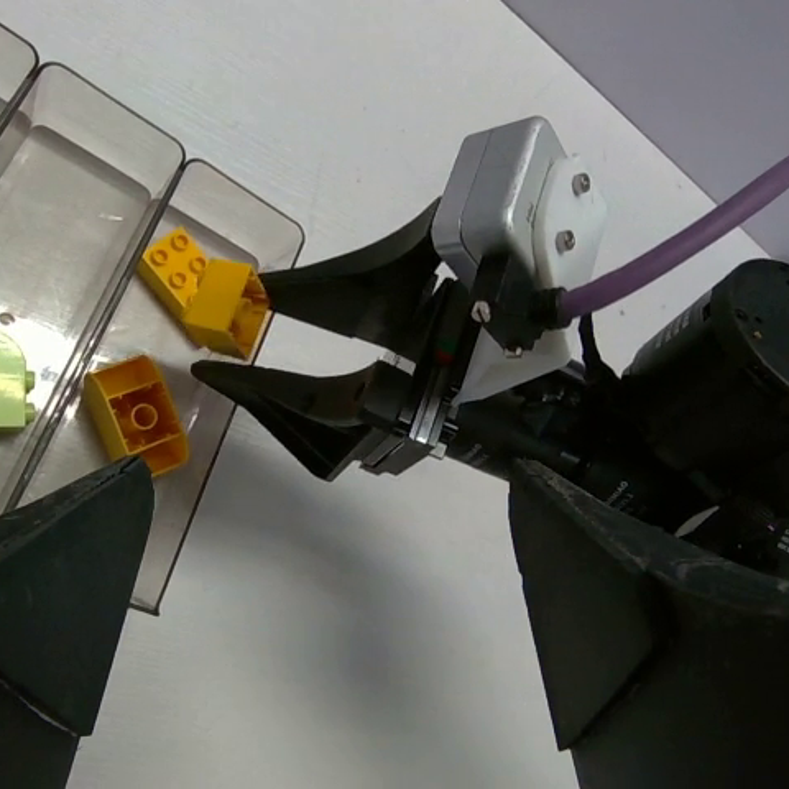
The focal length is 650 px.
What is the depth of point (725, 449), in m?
0.20
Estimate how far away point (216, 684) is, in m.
0.38
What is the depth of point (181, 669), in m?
0.37
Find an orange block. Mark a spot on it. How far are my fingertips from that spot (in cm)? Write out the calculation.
Where the fingertips would meet: pixel (327, 473), depth ≈ 14.9 cm
Orange block: pixel (127, 395), depth ≈ 33.4 cm
Ahead = object depth - fingertip depth = 33.4 - 14.9 = 18.5 cm
Right of the fingertips ≈ -11.0 cm
Down from the fingertips ≈ -2.0 cm
Total distance = sqrt(ahead^2 + right^2 + down^2) = sqrt(18.5^2 + (-11.0)^2 + (-2.0)^2) = 21.6 cm
